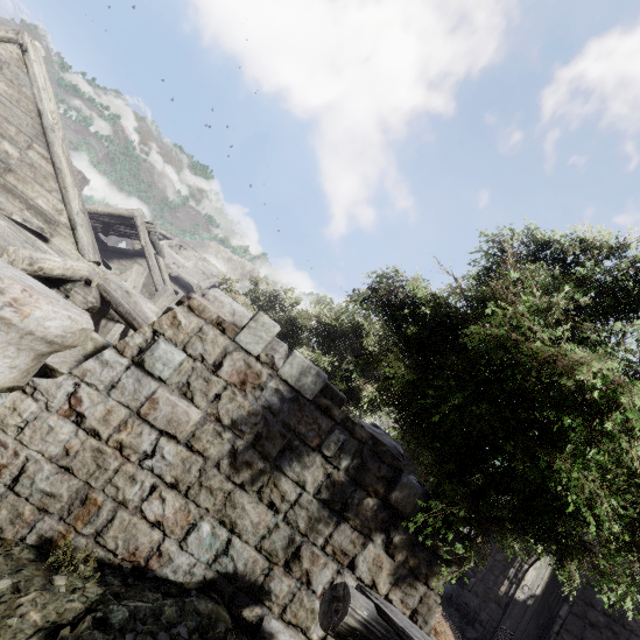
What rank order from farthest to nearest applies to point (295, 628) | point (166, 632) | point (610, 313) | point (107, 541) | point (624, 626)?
point (624, 626), point (610, 313), point (295, 628), point (107, 541), point (166, 632)

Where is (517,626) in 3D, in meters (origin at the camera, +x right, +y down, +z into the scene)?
(5.75, 9.04, 10.97)

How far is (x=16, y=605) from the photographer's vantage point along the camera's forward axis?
2.72m

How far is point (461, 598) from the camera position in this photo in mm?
12046

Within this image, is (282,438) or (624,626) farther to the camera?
(624,626)

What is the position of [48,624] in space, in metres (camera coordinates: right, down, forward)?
(-2.09, 2.35, 2.66)

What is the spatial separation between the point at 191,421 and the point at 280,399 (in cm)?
102

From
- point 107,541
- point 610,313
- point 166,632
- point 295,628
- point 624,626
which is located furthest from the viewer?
point 624,626

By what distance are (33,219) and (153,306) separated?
4.40 metres

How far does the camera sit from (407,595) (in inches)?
174

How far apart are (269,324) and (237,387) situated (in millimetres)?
819

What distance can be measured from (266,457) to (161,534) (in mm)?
1338

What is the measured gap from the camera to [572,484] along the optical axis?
332cm

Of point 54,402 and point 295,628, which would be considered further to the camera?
point 295,628

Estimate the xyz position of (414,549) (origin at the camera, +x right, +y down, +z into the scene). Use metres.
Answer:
(1.14, 2.81, 4.51)

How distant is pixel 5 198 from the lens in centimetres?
764

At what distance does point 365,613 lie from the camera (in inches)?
89.1

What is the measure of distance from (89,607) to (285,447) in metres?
2.23

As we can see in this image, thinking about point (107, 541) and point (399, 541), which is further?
point (399, 541)

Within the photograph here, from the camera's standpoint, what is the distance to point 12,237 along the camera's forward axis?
6.36 m

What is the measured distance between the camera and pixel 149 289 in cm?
2128

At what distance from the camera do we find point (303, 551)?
4.18 metres

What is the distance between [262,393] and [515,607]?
12127mm
